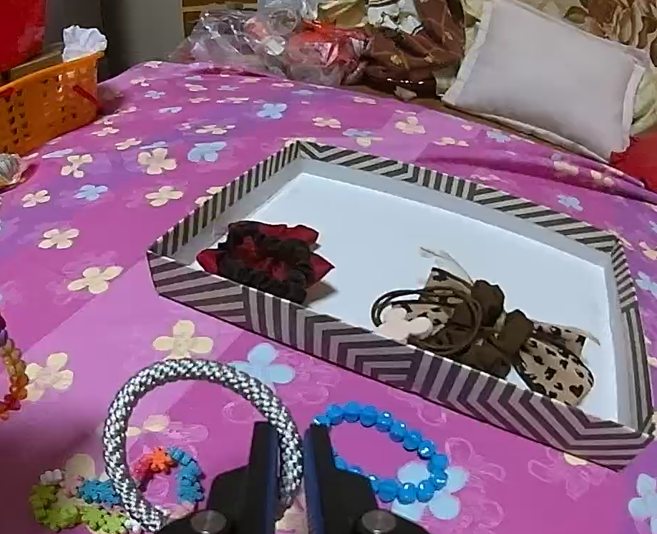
(1) What's the camera depth reading for the surface at (446, 416)?
a: 5.8 cm
b: 22.4 cm
c: 3.0 cm
d: 11.4 cm
Solution: b
(2) Which one is closer up, the surface at (79, 500) or the surface at (83, 437)?
a: the surface at (79, 500)
b: the surface at (83, 437)
Solution: a
(3) Please estimate how far the surface at (236, 422) lies from the surface at (139, 153).
a: 102.6 cm
b: 60.9 cm
c: 36.2 cm
Solution: c
(4) Can you tell me whether the surface at (139, 153) or the surface at (414, 86) is closer to the camera?
a: the surface at (139, 153)
b: the surface at (414, 86)
Solution: a
(5) Estimate how far from the lens the surface at (236, 422) is.
a: 21.2 cm
b: 75.9 cm
c: 40.1 cm
Solution: a
